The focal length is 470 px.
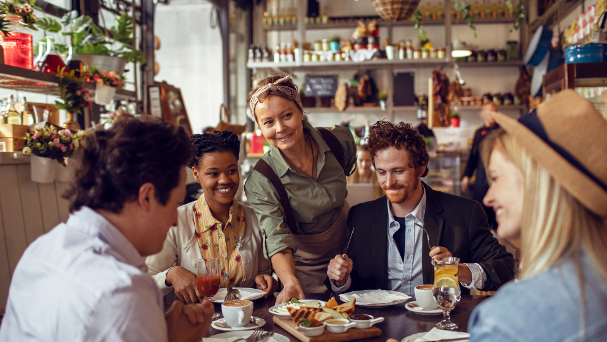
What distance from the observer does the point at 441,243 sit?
6.81ft

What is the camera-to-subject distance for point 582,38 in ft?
14.4

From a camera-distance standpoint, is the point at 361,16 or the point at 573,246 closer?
the point at 573,246

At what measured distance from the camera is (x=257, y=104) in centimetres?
214

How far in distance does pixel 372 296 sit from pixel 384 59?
4690 mm

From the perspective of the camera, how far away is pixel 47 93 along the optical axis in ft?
10.4

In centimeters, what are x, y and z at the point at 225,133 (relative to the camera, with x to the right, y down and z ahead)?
(-35, -17, 209)

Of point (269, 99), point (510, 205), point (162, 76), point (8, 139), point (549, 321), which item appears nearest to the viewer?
point (549, 321)

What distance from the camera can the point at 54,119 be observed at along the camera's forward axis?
3.02m

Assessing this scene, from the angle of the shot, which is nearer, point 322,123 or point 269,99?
point 269,99

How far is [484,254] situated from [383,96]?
5125 millimetres

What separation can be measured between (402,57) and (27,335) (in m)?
5.77

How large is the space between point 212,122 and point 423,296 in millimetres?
5899

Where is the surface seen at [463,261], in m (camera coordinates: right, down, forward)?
(0.70, 0.40, 2.05)

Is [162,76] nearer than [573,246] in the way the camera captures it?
No

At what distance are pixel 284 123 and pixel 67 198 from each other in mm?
1192

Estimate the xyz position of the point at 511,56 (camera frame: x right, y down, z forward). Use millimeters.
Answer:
(3215, -1776, 7223)

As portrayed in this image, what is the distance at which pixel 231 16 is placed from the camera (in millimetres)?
7336

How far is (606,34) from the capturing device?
4051 millimetres

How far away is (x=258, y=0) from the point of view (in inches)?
318

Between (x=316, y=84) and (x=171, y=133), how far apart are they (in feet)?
19.9

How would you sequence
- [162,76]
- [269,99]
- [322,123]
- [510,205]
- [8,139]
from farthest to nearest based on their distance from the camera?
[322,123]
[162,76]
[8,139]
[269,99]
[510,205]

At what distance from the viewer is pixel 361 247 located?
2203 mm
